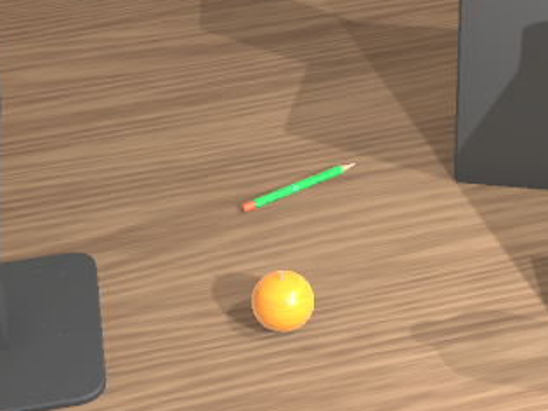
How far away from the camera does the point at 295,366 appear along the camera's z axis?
125.0 cm

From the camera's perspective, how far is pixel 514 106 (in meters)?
1.389

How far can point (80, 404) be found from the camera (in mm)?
1224

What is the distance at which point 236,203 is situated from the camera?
145.9 centimetres

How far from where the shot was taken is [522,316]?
1286mm

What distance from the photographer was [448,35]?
5.655 ft

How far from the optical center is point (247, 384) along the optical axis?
4.054 feet
